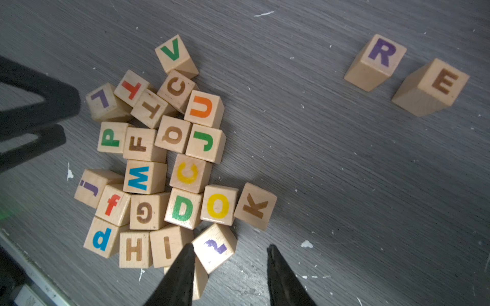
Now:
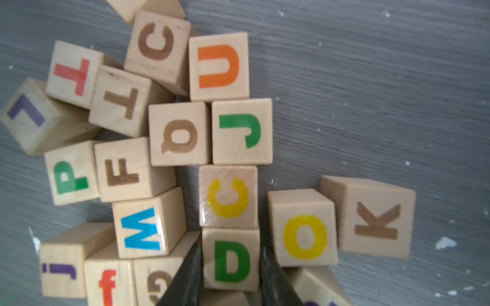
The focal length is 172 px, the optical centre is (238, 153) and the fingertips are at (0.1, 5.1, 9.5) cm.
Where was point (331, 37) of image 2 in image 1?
[271, 109]
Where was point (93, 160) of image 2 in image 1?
[125, 134]
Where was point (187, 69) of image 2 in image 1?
[187, 104]
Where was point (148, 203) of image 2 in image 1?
[146, 163]
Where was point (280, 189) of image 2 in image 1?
[222, 183]
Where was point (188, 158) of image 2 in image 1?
[173, 147]
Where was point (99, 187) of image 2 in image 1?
[124, 148]
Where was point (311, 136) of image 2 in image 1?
[247, 159]
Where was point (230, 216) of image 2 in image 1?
[186, 183]
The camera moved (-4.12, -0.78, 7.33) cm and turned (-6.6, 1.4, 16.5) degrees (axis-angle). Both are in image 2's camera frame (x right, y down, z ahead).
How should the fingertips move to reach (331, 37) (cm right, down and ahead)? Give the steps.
Match in image 1: (271, 109)
Lens distortion: small
Corrected for the turn = (271, 109) rotated by (6.6, -1.4, -16.5) degrees = (251, 80)
Shift in x = 251 - 331 = -80 px
Pixels from centre = 251 - 238 = 13 px
Depth = (focal length × move right - pixels from centre × move ahead) / shift = (172 × (-4.12) - 13 × 7.33) / (-80) = (-708.64 - 95.29) / (-80) = -803.93 / (-80) = 10.0 cm
Right of the camera ≈ 5.4 cm
Down from the camera ≈ -6.3 cm
Offset = (right, down, depth) - fingertips = (5.4, -6.3, 10.0) - (0.1, 5.1, 9.5) = (5.3, -11.4, 0.5) cm
Is that point where the fingertips would close? no
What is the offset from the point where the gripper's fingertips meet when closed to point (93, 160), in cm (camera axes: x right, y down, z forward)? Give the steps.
Match in image 1: (125, 134)
Lens distortion: small
Corrected for the turn = (125, 134) rotated by (6.6, -1.4, -16.5) degrees = (114, 148)
Shift in x = 114 - 93 = 21 px
Pixels from centre = 114 - 238 = -124 px
Depth = (focal length × move right - pixels from centre × move ahead) / shift = (172 × (-4.12) - (-124) × 7.33) / 21 = (-708.64 - (-908.92)) / 21 = 200.28 / 21 = 9.5 cm
Right of the camera = (x - centre x) × depth / focal length = (93 - 238) × 9.5 / 172 = -8.0 cm
Down from the camera = (y - centre y) × depth / focal length = (160 - 153) × 9.5 / 172 = 0.4 cm
Offset = (right, down, depth) - fingertips = (-8.0, 0.4, 9.5) - (0.1, 5.1, 9.5) = (-8.1, -4.7, 0.0) cm
Is that point where the fingertips would close? no
